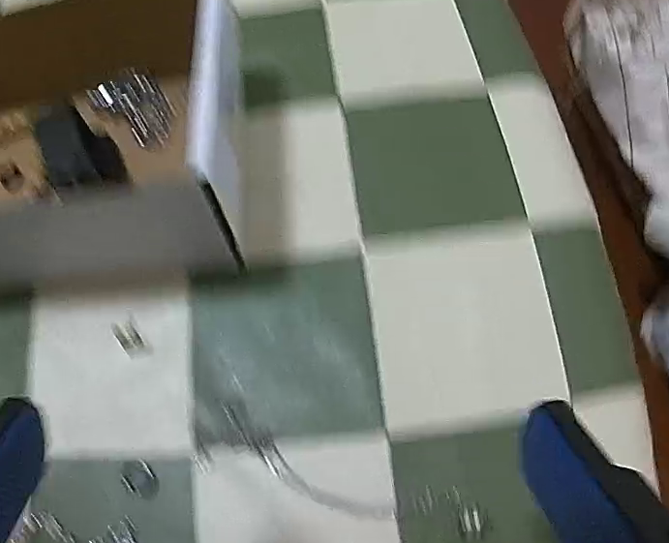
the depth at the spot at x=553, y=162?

~27cm.

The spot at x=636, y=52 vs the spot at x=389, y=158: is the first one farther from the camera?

Yes.

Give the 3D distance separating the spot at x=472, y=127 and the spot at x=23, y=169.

~23cm.

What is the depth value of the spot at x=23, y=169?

~28cm.

